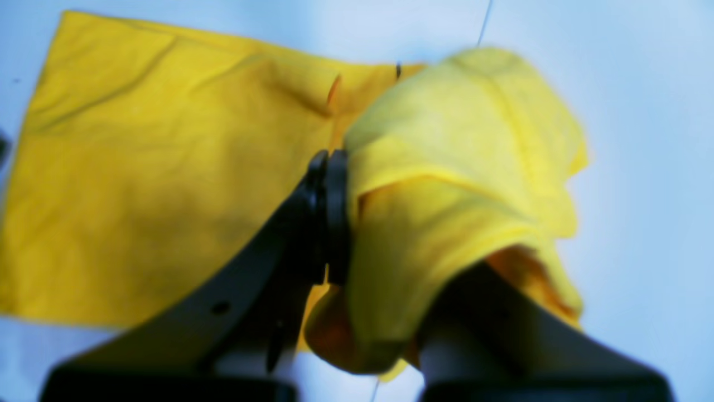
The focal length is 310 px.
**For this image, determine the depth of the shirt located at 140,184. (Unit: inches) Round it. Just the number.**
8

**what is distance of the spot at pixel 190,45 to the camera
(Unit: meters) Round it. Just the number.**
0.22

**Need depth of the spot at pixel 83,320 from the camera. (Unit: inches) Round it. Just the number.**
8

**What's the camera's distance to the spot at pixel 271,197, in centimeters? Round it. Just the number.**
22

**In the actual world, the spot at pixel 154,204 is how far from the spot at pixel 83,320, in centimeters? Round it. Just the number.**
10

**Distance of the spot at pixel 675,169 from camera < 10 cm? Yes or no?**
No.

